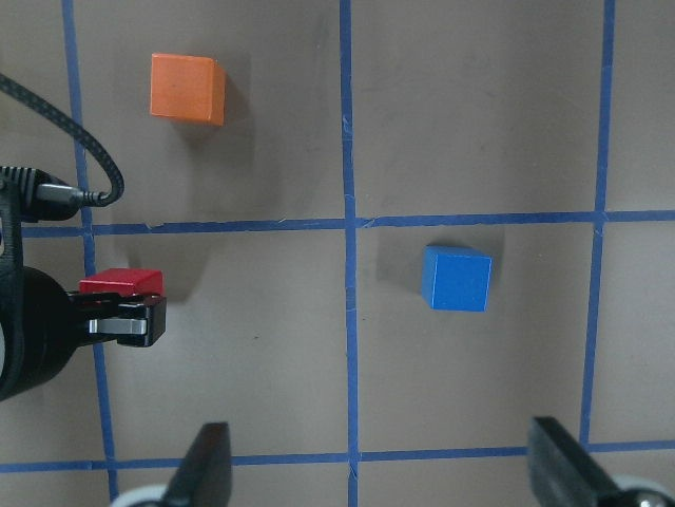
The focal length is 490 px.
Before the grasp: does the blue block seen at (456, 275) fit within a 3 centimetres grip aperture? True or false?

false

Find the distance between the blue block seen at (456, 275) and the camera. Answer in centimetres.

42.4 centimetres

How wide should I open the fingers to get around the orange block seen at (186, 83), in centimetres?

6.1 centimetres

